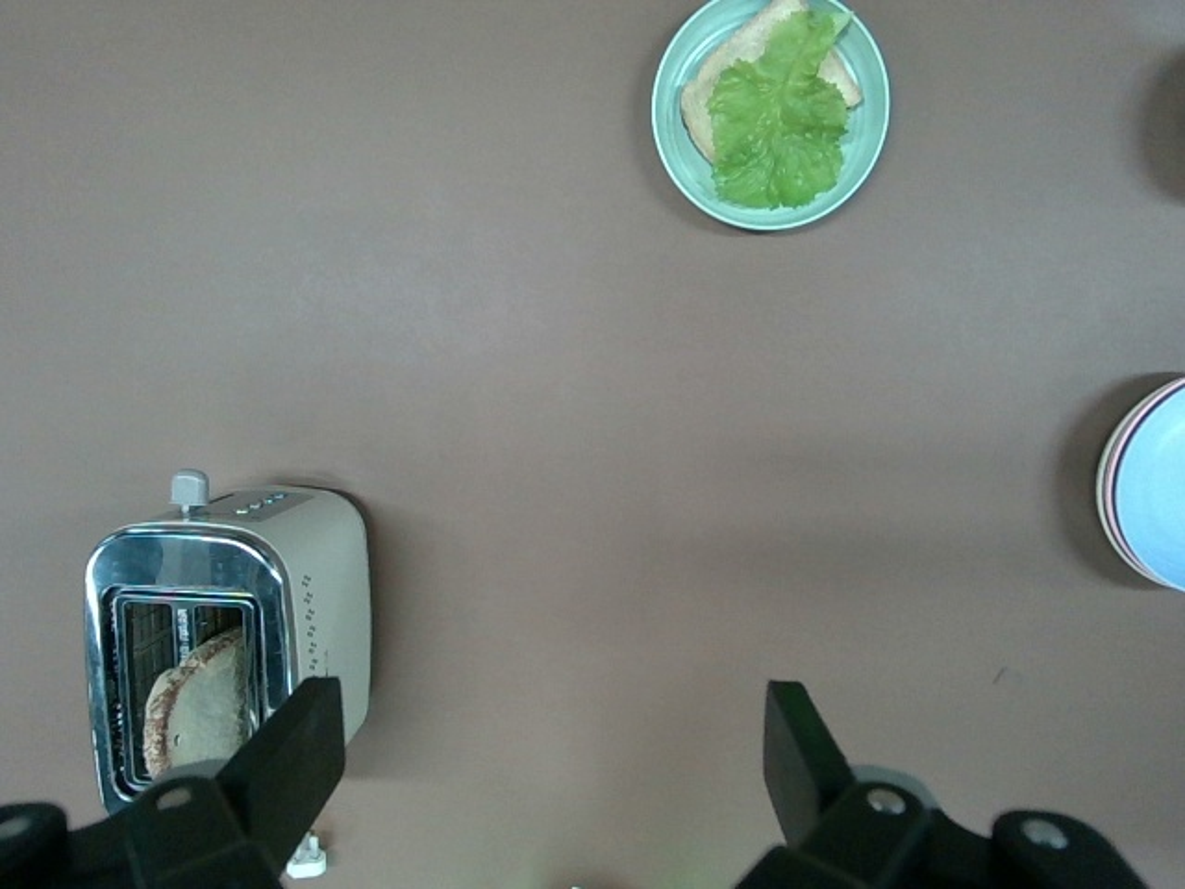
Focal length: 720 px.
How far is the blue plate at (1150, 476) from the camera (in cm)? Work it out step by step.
Physical size ≈ 14.4 cm
Edges: (1148, 412), (1148, 571)
Size in pixels = 571 − 412 = 159 px
Distance from the camera = focal length × physical size ÷ size in pixels = 720 × 14.4 ÷ 159 = 65.2 cm
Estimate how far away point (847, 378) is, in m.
0.648
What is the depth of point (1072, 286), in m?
0.632
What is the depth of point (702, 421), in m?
0.656
